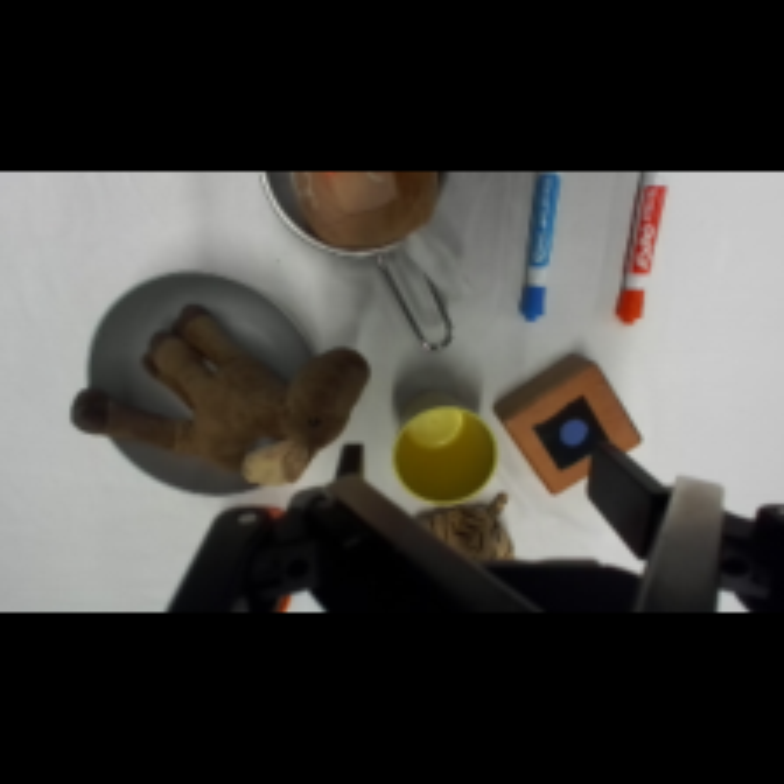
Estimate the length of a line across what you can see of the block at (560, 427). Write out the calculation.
Physical span: about 8.9 cm
Edges: (524, 451), (615, 393)
Span in the image = sqrt((615 - 524)^2 + (451 - 393)^2) = 108 px
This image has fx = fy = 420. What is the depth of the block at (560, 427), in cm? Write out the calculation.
Depth = focal length * physical span / span in the image = 420 * 8.9 / 108 = 34.6 cm
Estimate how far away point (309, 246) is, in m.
0.356
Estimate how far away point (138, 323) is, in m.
0.352
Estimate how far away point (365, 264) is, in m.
0.360
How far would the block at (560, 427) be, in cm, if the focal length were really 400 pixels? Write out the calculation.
Depth = focal length * physical span / span in the image = 400 * 8.9 / 108 = 33.0 cm
